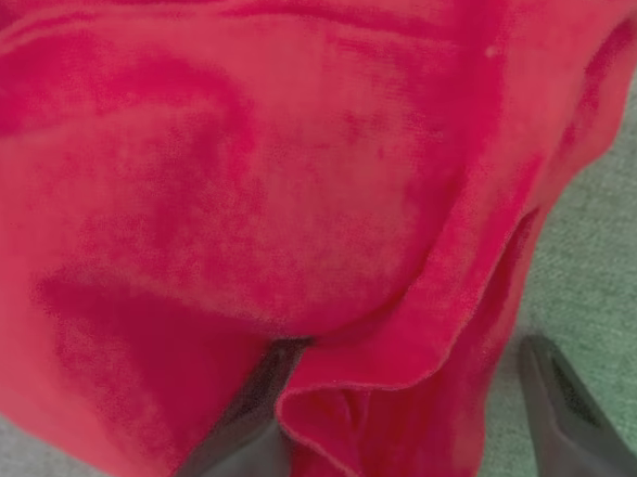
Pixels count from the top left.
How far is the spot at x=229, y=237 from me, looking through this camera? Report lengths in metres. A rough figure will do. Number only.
0.09
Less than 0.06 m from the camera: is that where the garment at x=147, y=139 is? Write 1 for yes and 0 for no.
0
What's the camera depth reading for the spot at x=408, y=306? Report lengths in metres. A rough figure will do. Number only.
0.09
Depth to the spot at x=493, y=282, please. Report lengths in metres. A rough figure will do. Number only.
0.08
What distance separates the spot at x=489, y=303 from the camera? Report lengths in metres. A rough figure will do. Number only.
0.09
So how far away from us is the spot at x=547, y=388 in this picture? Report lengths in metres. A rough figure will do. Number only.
0.08
